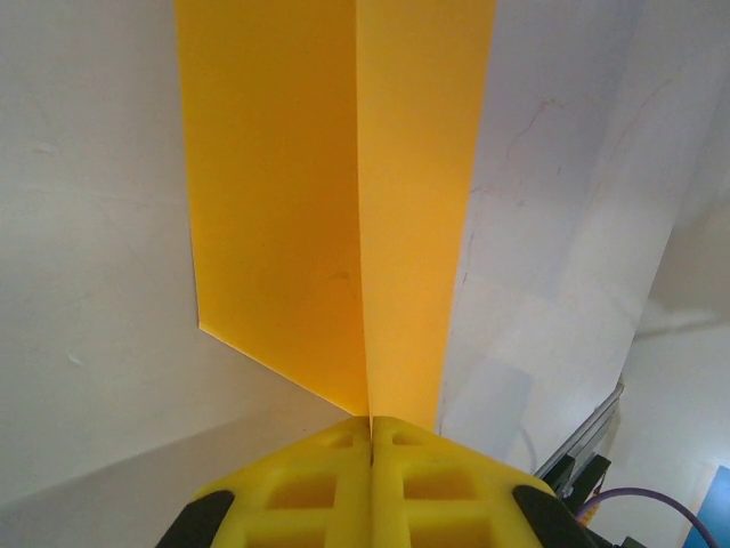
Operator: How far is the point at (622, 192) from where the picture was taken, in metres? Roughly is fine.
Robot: About 0.30 metres.
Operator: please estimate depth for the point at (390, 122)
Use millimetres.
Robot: About 116 millimetres.
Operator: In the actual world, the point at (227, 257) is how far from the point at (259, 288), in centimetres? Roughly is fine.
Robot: About 1 centimetre.
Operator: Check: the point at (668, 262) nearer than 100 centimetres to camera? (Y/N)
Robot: Y.
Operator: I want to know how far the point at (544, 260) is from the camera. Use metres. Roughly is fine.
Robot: About 0.23 metres.
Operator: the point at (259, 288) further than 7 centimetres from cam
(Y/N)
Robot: Y.
